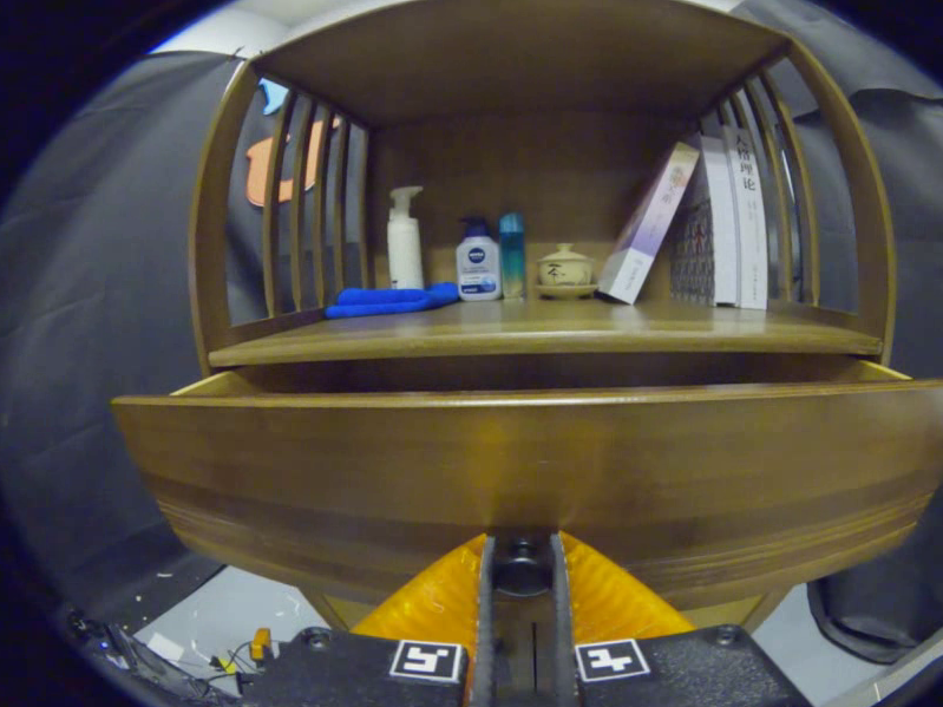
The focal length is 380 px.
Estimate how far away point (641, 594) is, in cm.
9.1
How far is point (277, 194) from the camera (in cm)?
28.5
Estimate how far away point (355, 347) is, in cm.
22.2
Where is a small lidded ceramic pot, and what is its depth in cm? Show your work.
Location: (564, 270)
Endpoints: (537, 272), (595, 272)
Size in pixels = 595 - 537 = 58 px
Real size ≈ 7.6 cm
Distance = focal length × real size / size in pixels = 380 × 7.6 / 58 = 49.8 cm
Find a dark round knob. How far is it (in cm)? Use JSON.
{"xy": [523, 569], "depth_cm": 11.5}
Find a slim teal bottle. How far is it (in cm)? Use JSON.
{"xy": [511, 255], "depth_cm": 50.6}
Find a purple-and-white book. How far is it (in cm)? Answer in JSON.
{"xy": [650, 224], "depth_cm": 35.8}
